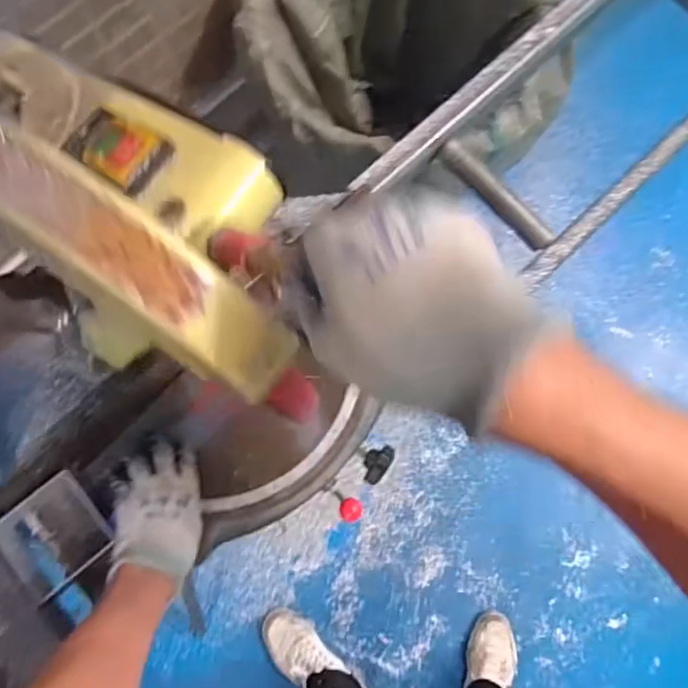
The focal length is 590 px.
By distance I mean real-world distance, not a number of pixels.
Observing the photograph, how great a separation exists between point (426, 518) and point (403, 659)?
1.001ft

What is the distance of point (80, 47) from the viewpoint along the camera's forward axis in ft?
2.824

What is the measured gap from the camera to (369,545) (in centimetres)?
134.6

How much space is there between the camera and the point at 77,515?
0.709 metres

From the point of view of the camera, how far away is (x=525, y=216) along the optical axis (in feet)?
2.552

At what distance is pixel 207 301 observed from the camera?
331 millimetres

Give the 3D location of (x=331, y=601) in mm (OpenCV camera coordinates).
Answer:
(-28, 577, 1315)

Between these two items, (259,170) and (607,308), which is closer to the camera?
(259,170)

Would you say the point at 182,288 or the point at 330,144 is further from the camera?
the point at 330,144

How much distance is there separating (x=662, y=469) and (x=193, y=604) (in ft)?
4.191

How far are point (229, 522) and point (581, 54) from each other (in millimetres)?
1439

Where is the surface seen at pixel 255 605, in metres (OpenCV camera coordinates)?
(-0.197, 0.583, 1.308)

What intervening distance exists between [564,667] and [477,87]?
1208mm

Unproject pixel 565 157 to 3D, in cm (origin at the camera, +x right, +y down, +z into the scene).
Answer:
(56.4, -47.6, 149.2)

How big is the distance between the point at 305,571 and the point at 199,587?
0.237 m

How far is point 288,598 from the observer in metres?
1.307

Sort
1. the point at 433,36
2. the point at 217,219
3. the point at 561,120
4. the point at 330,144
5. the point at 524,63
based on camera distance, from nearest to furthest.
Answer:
the point at 217,219
the point at 524,63
the point at 330,144
the point at 433,36
the point at 561,120

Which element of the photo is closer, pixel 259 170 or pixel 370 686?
pixel 259 170

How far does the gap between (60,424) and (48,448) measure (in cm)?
3.0

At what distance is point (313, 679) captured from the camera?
3.917 feet

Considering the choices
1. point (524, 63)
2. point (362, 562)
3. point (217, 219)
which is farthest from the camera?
point (362, 562)

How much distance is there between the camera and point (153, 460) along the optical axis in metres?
0.633

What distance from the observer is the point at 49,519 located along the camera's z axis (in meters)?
0.692
